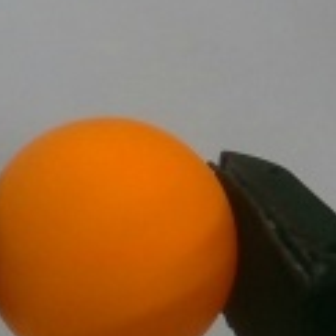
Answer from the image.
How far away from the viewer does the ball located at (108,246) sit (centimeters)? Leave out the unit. 6.9
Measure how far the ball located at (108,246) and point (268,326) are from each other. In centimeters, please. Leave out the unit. 2.5
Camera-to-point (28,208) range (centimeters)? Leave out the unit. 7.1
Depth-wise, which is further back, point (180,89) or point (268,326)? point (180,89)
